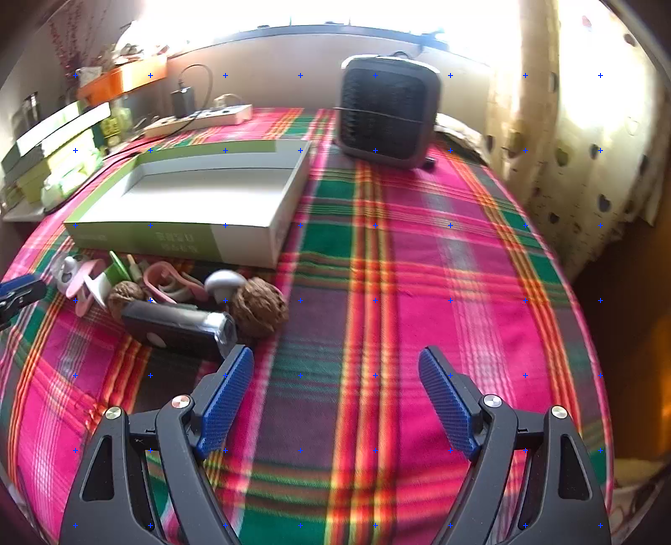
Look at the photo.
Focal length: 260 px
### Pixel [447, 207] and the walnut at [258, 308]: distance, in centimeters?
20.6 cm.

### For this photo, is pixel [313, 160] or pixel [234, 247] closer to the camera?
Pixel [234, 247].

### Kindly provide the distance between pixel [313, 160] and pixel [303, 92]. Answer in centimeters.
38.6 cm.

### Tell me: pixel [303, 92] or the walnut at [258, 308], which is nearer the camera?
The walnut at [258, 308].

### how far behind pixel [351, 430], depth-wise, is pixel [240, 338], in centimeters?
2.8 cm.

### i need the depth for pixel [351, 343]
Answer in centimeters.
13.7 cm.

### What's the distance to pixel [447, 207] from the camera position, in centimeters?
23.4 cm.

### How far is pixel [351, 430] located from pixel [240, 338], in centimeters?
7.6 cm.

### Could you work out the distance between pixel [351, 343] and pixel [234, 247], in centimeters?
9.2 cm.

